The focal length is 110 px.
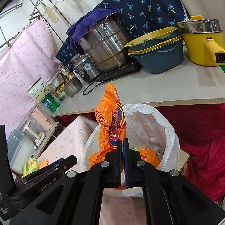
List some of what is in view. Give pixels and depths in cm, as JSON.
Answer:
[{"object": "orange plastic bag", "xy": [112, 121], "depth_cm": 16.4}]

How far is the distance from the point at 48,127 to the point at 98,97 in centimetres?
72.3

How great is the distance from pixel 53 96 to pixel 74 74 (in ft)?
1.208

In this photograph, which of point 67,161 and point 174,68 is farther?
point 174,68

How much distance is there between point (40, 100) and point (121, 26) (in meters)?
0.965

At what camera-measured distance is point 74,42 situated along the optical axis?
1.527ft

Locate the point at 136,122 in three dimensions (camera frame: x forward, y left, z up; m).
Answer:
(0.333, -0.076, -0.031)

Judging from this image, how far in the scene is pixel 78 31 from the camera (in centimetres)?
36.5

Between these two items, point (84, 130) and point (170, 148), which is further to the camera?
point (84, 130)

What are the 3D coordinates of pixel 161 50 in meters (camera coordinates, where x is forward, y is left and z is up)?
(0.273, -0.151, 0.199)

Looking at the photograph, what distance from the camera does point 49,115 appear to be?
937 millimetres

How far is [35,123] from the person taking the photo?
0.987m

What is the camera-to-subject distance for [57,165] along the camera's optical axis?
12.6 centimetres

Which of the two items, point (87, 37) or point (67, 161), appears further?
point (87, 37)

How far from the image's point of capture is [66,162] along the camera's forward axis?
151 millimetres

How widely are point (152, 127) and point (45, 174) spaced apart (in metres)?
0.285

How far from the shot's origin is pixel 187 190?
41 millimetres

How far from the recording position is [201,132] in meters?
0.365
